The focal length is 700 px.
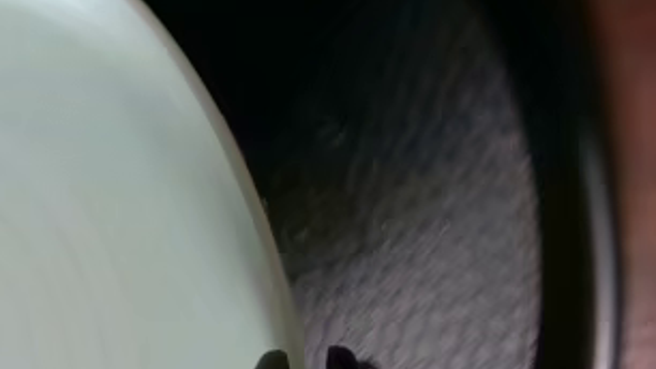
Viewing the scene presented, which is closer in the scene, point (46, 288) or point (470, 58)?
point (46, 288)

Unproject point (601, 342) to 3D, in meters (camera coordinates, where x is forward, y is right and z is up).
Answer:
(0.158, 0.060, -0.035)

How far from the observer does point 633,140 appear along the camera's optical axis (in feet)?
0.480

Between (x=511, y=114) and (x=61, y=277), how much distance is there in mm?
97

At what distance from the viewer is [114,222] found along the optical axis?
0.392 feet

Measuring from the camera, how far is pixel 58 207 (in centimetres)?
12.1

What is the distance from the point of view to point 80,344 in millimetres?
123

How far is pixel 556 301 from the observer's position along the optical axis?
6.23 inches

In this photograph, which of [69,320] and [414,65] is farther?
[414,65]

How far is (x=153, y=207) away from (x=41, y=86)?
29 millimetres

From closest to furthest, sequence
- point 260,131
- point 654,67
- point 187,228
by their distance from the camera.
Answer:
point 187,228 < point 654,67 < point 260,131

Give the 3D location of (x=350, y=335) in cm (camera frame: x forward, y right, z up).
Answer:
(17.6, 0.5, -3.8)

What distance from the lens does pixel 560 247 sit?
0.155m

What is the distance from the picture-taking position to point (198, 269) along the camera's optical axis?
0.119 m

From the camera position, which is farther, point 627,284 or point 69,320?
point 627,284

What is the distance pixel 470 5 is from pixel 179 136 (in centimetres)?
7.0

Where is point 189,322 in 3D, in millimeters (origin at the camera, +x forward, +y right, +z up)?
(120, -24, -24)

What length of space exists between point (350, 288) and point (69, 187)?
0.077m

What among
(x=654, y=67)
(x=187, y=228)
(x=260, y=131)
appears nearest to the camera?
(x=187, y=228)

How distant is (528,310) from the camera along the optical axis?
161 millimetres

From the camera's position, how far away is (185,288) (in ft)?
0.392

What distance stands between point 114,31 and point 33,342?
0.058 metres

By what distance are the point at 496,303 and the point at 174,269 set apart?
0.080m
